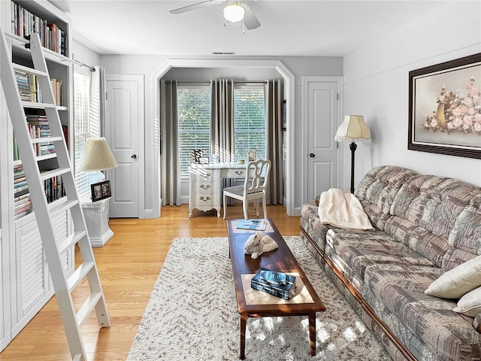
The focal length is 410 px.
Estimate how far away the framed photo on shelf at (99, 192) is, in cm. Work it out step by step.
Endpoints: (101, 181), (101, 200)
Actual size ≈ 22.4 cm
Size in the image = 200 − 181 = 19 px
Depth = focal length × actual size / size in the image = 410 × 22.4 / 19 = 483.4 cm
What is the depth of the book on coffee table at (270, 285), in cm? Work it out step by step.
Endpoints: (251, 278), (294, 291)
Actual size ≈ 27.4 cm
Size in the image = √((294 − 251)² + (291 − 278)²) = 45 px
Depth = focal length × actual size / size in the image = 410 × 27.4 / 45 = 249.6 cm
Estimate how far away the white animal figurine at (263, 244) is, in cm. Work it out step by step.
Endpoints: (245, 253), (274, 239)
Actual size ≈ 25.5 cm
Size in the image = √((274 − 245)² + (253 − 239)²) = 32 px
Depth = focal length × actual size / size in the image = 410 × 25.5 / 32 = 326.7 cm
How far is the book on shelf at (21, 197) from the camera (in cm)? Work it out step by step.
Endpoints: (14, 197), (29, 197)
Actual size ≈ 11.0 cm
Size in the image = 29 − 14 = 15 px
Depth = focal length × actual size / size in the image = 410 × 11.0 / 15 = 300.7 cm
